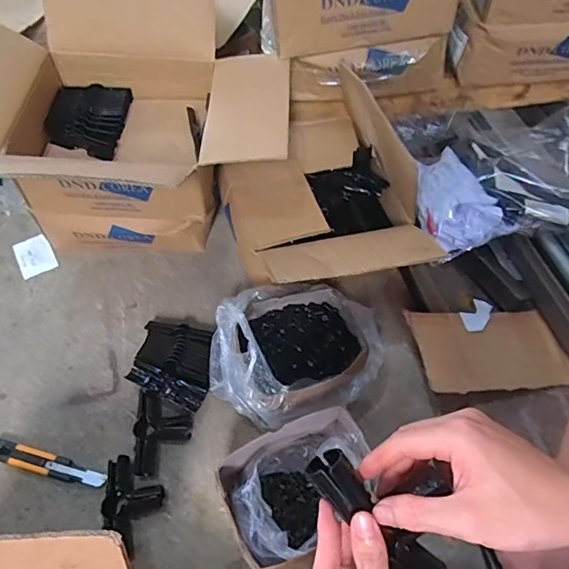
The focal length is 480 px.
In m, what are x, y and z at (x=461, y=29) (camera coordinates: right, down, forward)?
(0.323, -0.467, 0.894)

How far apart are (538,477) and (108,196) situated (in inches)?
28.23

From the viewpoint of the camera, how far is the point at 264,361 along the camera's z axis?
696 millimetres

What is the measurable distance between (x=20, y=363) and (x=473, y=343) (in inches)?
30.29

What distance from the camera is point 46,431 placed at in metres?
0.75

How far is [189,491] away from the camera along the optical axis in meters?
0.72

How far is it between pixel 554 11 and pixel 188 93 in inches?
25.77

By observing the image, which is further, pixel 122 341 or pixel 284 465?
pixel 122 341

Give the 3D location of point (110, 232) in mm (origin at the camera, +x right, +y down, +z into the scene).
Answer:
(-314, -93, 866)

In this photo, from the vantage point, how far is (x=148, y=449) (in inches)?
29.10

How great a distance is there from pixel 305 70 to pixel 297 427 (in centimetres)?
62.4

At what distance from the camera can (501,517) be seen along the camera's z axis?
0.995 ft

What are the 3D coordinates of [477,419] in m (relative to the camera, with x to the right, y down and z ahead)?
(0.133, 0.093, 0.338)

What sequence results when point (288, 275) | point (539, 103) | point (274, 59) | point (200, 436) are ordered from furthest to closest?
1. point (539, 103)
2. point (274, 59)
3. point (200, 436)
4. point (288, 275)

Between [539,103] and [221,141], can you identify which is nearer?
[221,141]

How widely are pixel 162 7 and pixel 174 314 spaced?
0.52m

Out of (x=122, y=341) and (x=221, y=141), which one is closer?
(x=221, y=141)

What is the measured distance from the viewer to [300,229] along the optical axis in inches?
31.81

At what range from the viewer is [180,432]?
0.76 meters

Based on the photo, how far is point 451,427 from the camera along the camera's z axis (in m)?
0.33

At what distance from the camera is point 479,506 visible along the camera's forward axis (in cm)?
30.8

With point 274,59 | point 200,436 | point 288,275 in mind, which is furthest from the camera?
point 274,59

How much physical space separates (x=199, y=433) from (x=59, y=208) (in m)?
0.45
